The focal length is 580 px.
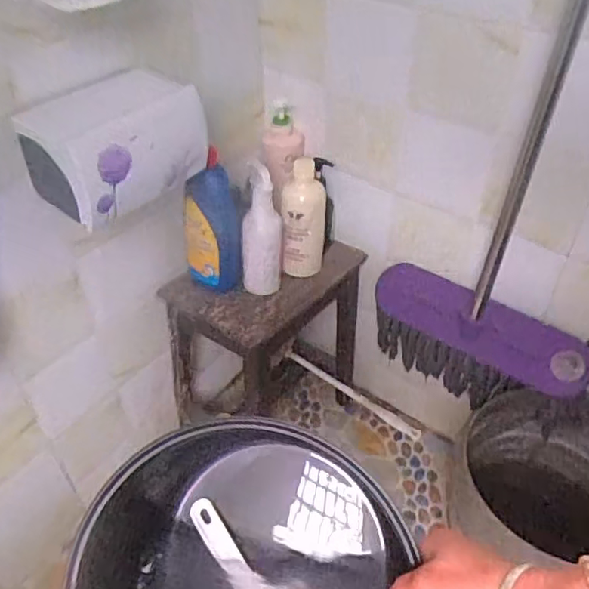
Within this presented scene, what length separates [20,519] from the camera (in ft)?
3.288

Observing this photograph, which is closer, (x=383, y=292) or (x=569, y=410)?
(x=569, y=410)

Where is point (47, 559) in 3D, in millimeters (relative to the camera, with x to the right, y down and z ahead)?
(-461, 493, 1075)

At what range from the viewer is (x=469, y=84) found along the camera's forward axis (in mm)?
810

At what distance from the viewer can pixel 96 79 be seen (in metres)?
0.758

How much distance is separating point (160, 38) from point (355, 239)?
0.521 metres

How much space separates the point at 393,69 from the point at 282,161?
11.22 inches

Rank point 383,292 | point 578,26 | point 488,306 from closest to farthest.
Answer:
point 578,26 < point 488,306 < point 383,292

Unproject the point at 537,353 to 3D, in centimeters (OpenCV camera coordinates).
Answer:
(39.6, 9.7, 94.1)

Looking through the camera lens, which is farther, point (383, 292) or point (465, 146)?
point (383, 292)

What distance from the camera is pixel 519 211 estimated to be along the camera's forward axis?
0.838 metres

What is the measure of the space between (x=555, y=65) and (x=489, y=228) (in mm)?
287

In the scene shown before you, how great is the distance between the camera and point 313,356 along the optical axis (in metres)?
1.363

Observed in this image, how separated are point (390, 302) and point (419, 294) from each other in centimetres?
6.1

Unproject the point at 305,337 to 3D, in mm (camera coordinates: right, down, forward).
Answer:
(26, 101, 1345)

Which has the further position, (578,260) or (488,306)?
(488,306)

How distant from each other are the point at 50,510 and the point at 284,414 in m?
0.507

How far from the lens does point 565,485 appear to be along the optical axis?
102.8cm

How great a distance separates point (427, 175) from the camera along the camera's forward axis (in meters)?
0.955

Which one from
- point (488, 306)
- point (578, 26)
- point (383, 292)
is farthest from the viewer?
point (383, 292)

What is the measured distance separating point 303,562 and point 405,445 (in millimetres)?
878

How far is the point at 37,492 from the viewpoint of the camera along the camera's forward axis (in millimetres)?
1009

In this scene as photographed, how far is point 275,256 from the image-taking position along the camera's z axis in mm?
1031
